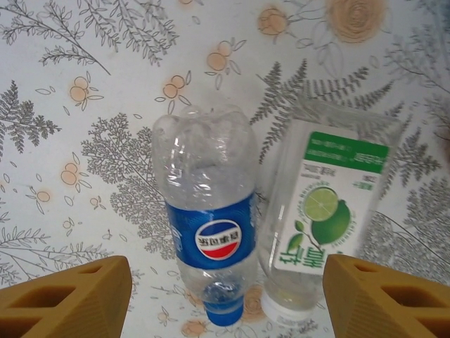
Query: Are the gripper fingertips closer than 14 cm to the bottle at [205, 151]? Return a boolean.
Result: True
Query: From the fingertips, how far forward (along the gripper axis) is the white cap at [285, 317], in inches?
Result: 2.3 in.
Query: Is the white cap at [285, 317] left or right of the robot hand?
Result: Right.
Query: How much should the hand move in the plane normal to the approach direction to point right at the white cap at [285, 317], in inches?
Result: Right 1.6 in, then down 4.3 in.
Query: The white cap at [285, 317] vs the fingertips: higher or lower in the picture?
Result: Lower.
